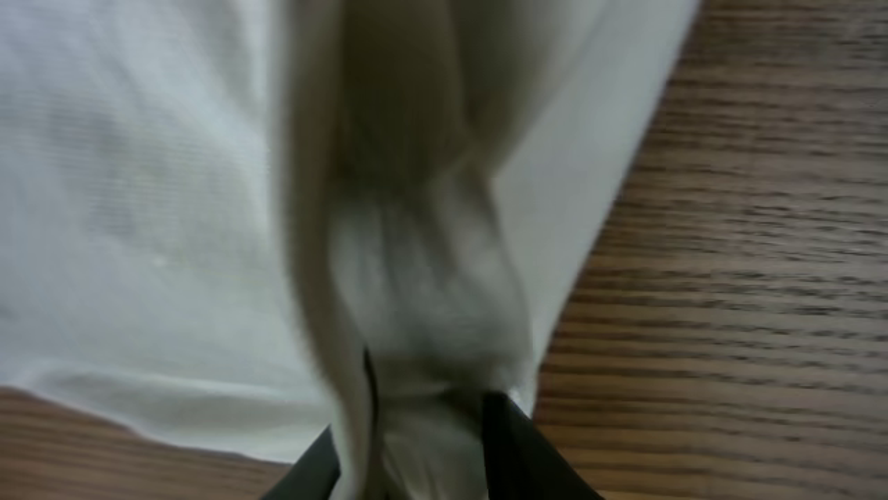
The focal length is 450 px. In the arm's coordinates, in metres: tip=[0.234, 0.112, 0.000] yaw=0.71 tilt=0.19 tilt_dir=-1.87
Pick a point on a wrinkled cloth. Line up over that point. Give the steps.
Wrinkled cloth: pixel (171, 111)
Spot straight below the gripper: (442, 399)
Offset right in the picture ≈ -0.053 m
Offset up in the picture ≈ 0.058 m
Picture right, in the arm's axes = (cos(yaw), sin(yaw)) = (cos(0.71), sin(0.71)) = (0.758, 0.652)
Picture up, in the arm's axes = (-sin(yaw), cos(yaw)) = (-0.652, 0.758)
Move = offset right × picture right + offset up × picture up = -0.053 × (0.758, 0.652) + 0.058 × (-0.652, 0.758) = (-0.078, 0.009) m
Target = tip + move = (0.234, 0.112) + (-0.078, 0.009) = (0.156, 0.121) m
Distance to move = √((-0.078)² + 0.009²) = 0.079 m
Lined up before the move (within 0.02 m)? 0.079 ≥ 0.02, so no
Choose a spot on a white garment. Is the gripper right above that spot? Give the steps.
White garment: pixel (146, 300)
Spot straight below the gripper: (442, 399)
Offset right in the picture ≈ -0.072 m
Offset up in the picture ≈ 0.014 m
Picture right, in the arm's axes = (cos(yaw), sin(yaw)) = (cos(0.71), sin(0.71)) = (0.758, 0.652)
Picture up, in the arm's axes = (-sin(yaw), cos(yaw)) = (-0.652, 0.758)
Move = offset right × picture right + offset up × picture up = -0.072 × (0.758, 0.652) + 0.014 × (-0.652, 0.758) = (-0.064, -0.036) m
Target = tip + move = (0.234, 0.112) + (-0.064, -0.036) = (0.170, 0.076) m
Distance to move = √((-0.064)² + (-0.036)²) = 0.073 m
Lined up (within 0.02 m)? 0.073 ≥ 0.02, so no
